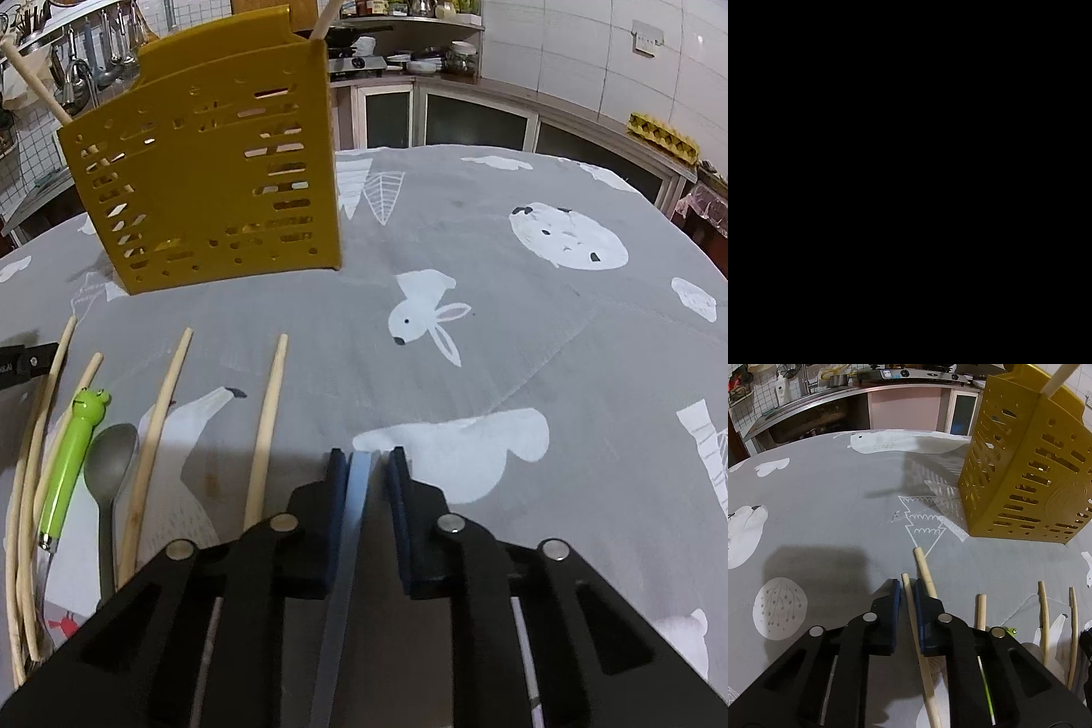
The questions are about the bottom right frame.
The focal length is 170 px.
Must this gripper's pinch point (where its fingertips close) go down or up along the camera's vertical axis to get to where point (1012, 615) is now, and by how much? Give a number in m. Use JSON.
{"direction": "down", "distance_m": 0.024}

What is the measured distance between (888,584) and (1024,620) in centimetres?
11.8

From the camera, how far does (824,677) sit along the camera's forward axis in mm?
47

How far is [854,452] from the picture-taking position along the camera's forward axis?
7.73 inches

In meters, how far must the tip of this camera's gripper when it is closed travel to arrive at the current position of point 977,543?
0.072

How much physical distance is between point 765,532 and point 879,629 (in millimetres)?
160

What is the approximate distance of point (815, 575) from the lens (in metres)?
0.121

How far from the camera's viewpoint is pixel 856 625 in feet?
0.231

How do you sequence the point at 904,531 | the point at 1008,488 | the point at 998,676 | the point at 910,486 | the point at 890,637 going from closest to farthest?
the point at 998,676, the point at 890,637, the point at 1008,488, the point at 904,531, the point at 910,486

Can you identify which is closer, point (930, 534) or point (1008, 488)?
point (1008, 488)

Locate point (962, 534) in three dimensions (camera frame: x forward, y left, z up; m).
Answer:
(0.148, -0.047, 0.010)

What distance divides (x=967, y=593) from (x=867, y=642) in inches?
3.38

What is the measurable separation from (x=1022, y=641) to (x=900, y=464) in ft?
0.714

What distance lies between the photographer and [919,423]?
947 mm

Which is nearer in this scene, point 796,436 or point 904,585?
point 904,585

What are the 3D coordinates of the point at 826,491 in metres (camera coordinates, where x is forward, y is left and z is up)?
(0.164, 0.090, 0.059)

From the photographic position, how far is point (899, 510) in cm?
15.5

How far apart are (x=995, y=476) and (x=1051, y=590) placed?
0.124 metres

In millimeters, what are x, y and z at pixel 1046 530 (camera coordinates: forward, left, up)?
(136, -139, 14)

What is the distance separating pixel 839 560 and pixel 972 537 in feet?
0.378

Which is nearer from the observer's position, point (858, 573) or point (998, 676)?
point (998, 676)

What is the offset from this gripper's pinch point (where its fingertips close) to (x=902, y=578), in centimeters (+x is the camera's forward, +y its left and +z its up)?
(-0.5, 0.2, 0.9)

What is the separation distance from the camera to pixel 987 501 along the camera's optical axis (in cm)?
11.7

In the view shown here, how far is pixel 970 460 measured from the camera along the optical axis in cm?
14.2

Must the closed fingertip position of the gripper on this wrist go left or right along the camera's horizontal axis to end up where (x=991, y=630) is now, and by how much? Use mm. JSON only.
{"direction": "right", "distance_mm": 41}

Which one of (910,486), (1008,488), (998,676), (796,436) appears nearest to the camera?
(998,676)

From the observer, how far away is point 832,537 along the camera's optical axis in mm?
138
